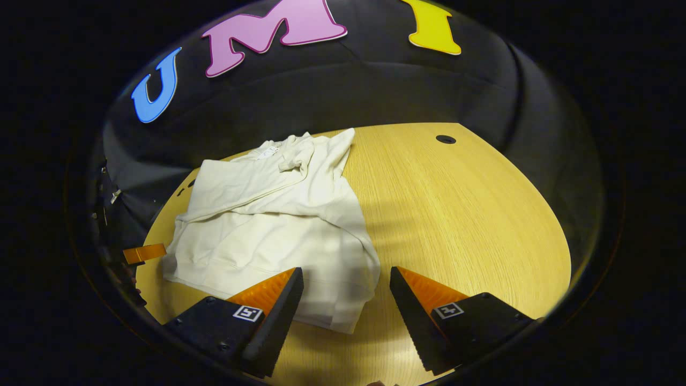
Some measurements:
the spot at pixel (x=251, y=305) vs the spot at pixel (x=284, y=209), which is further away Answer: The spot at pixel (x=284, y=209) is more distant.
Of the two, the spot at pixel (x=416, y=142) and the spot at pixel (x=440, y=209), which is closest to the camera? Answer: That's the spot at pixel (x=440, y=209).
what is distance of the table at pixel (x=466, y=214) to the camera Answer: That's 21.4cm.
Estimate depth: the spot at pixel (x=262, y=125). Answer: Depth: 44.7cm.
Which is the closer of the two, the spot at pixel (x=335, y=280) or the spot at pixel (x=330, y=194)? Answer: The spot at pixel (x=335, y=280) is nearer the lens.
